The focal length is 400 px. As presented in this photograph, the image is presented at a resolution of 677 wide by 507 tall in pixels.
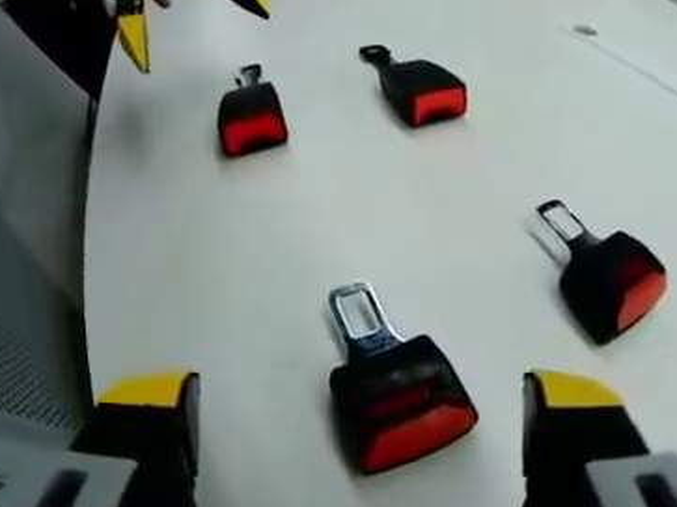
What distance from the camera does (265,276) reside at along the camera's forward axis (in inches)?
8.25

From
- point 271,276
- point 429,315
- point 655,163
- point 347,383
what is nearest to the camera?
point 347,383

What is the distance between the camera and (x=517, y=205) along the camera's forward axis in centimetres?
22.1

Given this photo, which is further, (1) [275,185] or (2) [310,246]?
(1) [275,185]

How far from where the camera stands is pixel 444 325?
0.598 feet

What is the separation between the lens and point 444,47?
364mm

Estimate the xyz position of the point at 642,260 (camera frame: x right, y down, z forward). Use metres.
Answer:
(0.147, 0.009, 0.150)

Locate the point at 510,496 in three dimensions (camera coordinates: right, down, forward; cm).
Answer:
(6.9, 10.3, 12.9)

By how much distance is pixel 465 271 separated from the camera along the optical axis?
0.199 metres

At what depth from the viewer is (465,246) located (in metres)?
0.208

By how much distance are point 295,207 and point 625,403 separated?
0.215 m

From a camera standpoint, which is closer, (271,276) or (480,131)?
(271,276)

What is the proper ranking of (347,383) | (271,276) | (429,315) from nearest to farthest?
(347,383)
(429,315)
(271,276)

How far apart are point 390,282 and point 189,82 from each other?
319mm

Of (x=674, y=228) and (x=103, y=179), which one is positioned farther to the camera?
(x=103, y=179)

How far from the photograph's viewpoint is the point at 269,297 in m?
0.201

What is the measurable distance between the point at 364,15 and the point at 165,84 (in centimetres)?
27.0

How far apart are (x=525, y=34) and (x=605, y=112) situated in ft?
0.577

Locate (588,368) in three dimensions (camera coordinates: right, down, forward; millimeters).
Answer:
(118, 59, 156)

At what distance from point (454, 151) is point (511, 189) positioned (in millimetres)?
50

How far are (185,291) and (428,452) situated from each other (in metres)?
0.149

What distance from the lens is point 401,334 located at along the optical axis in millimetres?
182

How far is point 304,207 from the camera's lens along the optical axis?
0.238 meters
